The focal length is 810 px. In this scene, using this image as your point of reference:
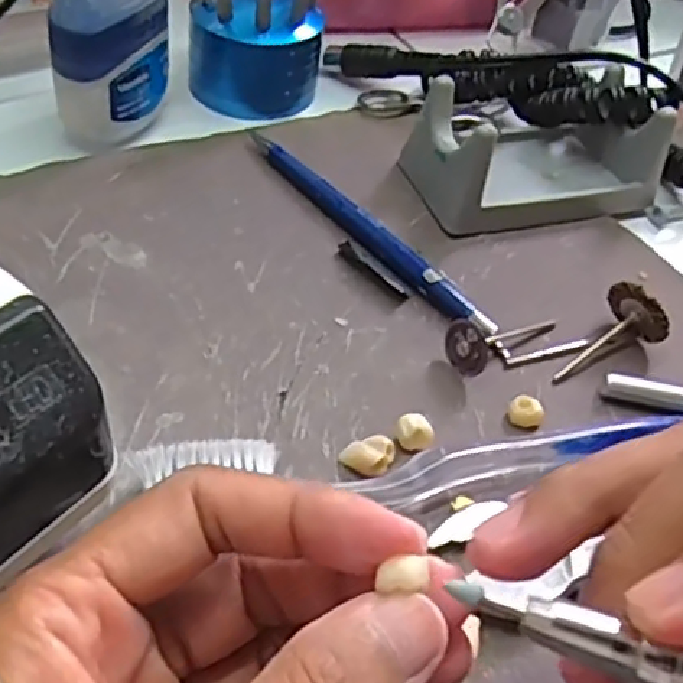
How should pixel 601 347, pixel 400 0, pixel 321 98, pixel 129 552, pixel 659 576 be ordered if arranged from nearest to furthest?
pixel 659 576, pixel 129 552, pixel 601 347, pixel 321 98, pixel 400 0

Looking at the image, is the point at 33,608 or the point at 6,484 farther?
the point at 6,484

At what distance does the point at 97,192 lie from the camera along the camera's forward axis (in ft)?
0.984

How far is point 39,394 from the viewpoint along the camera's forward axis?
166mm

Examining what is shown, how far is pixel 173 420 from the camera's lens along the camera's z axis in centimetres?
23.6

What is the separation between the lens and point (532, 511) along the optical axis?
0.492ft

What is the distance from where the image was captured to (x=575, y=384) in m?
0.272

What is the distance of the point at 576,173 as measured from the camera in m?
0.348

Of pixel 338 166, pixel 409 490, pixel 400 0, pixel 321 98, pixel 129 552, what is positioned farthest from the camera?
pixel 400 0

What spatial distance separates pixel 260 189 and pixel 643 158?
15.7 cm

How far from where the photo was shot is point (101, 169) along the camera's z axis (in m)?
0.310

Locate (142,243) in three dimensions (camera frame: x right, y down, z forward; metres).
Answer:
(-0.071, -0.035, 0.285)

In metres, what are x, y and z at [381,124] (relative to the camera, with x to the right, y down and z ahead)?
(0.018, -0.098, 0.363)

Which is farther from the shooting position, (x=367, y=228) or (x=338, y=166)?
(x=338, y=166)

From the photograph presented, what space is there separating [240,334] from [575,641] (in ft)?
0.517

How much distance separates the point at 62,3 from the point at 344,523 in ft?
0.772

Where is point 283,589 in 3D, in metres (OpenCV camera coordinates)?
(-0.012, 0.050, 0.164)

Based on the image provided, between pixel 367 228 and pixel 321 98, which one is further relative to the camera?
pixel 321 98

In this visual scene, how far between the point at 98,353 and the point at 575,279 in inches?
6.91

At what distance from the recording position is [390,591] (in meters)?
0.144

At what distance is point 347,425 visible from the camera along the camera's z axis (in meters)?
0.245

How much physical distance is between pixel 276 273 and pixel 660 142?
0.540ft

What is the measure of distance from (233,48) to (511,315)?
0.542ft
